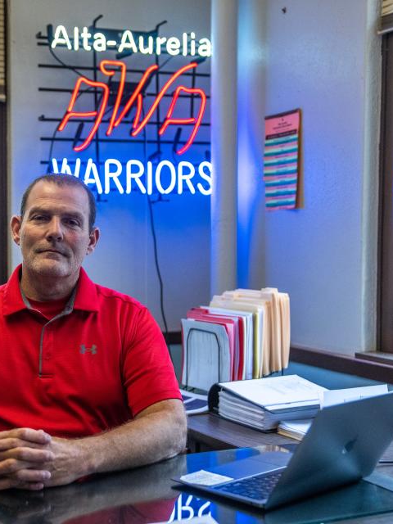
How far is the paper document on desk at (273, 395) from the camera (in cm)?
234.0
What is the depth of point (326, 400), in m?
2.174
